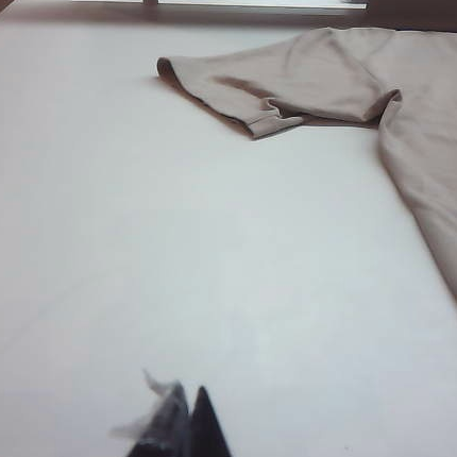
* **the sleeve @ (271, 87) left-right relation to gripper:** right
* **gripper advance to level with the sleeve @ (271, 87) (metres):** 0.44
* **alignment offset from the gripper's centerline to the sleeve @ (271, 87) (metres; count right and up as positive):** [0.04, -0.05]
